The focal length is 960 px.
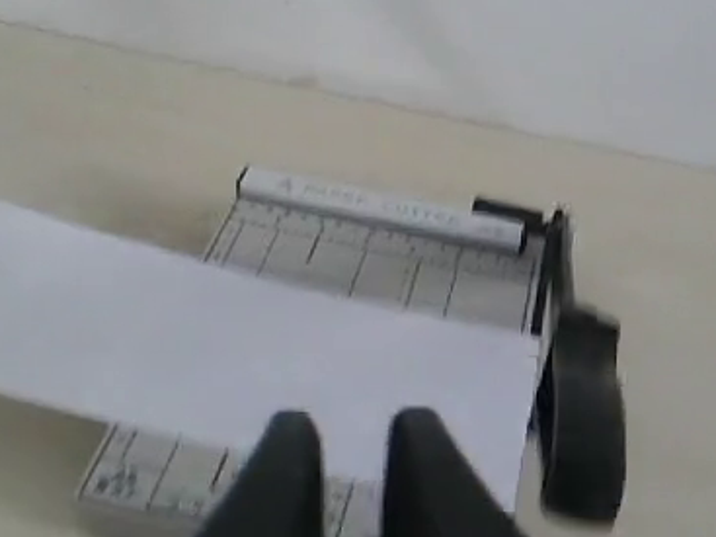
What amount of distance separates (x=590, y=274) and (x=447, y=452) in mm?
465

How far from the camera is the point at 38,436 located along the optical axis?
47.5 cm

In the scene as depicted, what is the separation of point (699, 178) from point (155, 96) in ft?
1.197

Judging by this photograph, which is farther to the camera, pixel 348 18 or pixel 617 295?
pixel 348 18

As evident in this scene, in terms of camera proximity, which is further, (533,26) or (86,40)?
(86,40)

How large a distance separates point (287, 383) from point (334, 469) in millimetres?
50

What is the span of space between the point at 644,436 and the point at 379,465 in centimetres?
14.3

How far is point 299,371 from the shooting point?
458mm

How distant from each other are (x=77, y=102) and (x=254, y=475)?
595 mm

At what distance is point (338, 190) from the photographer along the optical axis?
53.6 cm

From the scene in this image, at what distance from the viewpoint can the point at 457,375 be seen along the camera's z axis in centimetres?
46.0

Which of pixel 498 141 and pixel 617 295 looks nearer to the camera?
pixel 617 295

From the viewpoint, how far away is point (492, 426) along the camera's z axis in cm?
44.1

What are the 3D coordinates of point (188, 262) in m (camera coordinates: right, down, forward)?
(-0.088, -0.003, 0.500)

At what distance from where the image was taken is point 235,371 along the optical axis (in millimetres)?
457

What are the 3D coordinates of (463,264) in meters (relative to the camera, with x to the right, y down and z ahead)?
(0.056, -0.002, 0.508)

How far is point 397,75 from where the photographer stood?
65.1cm

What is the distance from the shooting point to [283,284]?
1.620ft

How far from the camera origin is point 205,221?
0.575m

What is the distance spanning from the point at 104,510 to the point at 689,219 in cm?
37.6

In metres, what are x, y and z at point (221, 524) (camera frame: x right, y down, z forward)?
(-0.012, 0.023, 0.089)

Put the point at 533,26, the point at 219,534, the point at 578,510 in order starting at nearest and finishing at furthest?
the point at 219,534
the point at 578,510
the point at 533,26

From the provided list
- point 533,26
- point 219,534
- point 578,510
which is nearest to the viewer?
point 219,534
